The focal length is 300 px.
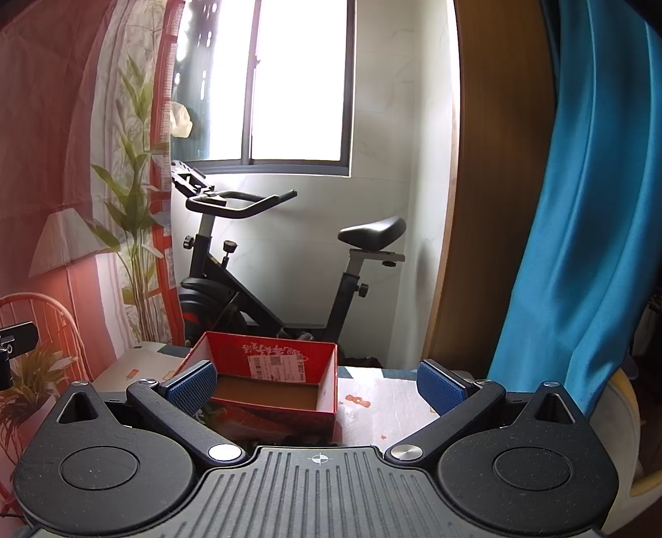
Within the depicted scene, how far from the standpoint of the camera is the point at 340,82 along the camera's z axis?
1.273 m

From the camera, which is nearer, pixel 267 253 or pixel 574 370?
pixel 574 370

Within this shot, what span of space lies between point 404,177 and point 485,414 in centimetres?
134.5

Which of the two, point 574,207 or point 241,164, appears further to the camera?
point 241,164

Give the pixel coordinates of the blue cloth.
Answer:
(579, 206)

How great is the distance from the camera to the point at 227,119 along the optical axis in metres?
1.388

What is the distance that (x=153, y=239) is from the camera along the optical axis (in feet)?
2.995

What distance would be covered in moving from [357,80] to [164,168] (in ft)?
2.950

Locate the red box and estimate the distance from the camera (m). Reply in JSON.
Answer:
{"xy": [272, 385], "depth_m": 0.724}

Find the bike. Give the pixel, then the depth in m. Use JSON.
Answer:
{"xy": [239, 291], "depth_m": 1.195}

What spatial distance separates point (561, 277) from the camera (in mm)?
372

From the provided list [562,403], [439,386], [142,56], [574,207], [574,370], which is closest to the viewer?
[562,403]

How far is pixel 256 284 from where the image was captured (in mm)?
1485

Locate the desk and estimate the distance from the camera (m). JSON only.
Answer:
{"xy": [384, 401], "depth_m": 0.683}

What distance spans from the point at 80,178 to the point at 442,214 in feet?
3.200

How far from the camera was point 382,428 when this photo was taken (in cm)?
60.0

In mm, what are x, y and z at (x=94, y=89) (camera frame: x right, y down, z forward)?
(-543, -489, 486)

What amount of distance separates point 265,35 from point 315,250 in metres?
1.189

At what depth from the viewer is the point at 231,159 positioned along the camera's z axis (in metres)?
1.438

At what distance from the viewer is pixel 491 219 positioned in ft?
2.291

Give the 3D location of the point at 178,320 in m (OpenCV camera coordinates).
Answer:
(-0.524, 0.116, 1.101)
